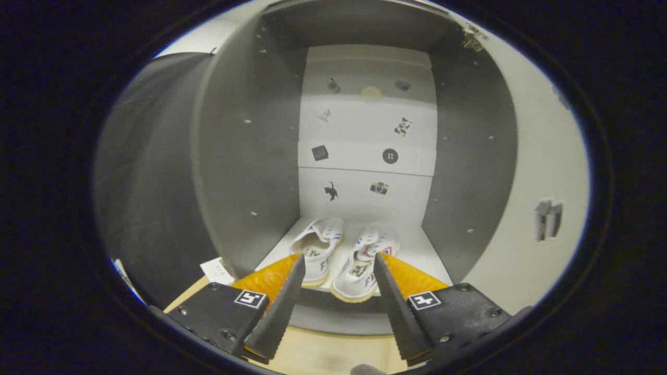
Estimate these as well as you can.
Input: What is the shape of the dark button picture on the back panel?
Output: The button picture is round.
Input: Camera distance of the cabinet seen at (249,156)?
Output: 23.0 cm
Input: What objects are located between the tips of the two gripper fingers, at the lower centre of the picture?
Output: They are a pair of white shoes.
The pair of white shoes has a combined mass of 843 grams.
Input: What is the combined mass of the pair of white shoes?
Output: The combined mass of the pair of white shoes is 843 grams.
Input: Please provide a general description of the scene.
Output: A gripper with two dark fingers and orange parts reaches towards a pair of white shoes resting inside an open, grey-sided compartment. The pale back panel of the compartment is decorated with several small dark pictures. The view is circular and strongly curved, with black surrounding its edges.
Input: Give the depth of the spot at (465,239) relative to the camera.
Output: 21.3 cm
